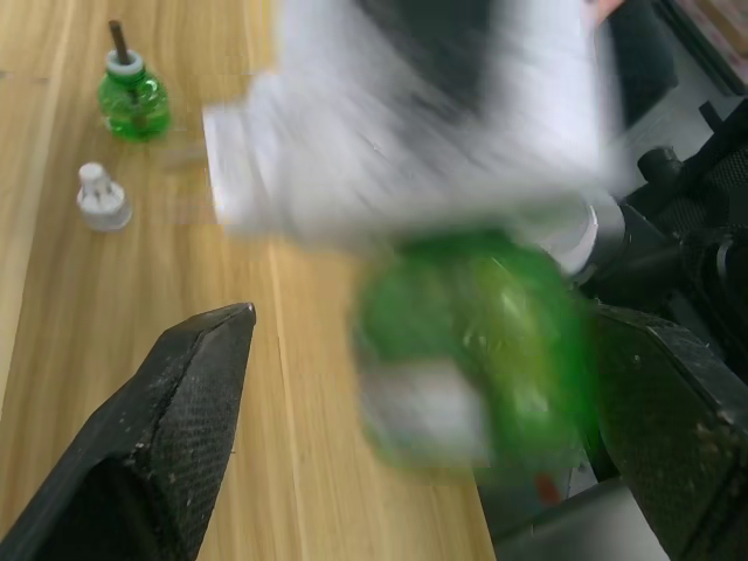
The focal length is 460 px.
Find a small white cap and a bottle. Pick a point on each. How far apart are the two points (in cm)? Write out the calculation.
Small white cap: at (103, 198), depth: about 27.4 cm
Bottle: at (479, 351), depth: about 8.2 cm
Difference in the image plane: about 19.0 cm
Depth difference = 27.4 - 8.2 = 19.2 cm
Distance = sqrt(difference in the image plane^2 + depth difference^2) = sqrt(19.0^2 + 19.2^2) = 27.0 cm
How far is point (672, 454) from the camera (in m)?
0.07
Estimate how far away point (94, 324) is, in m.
0.26
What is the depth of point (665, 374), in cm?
7.1
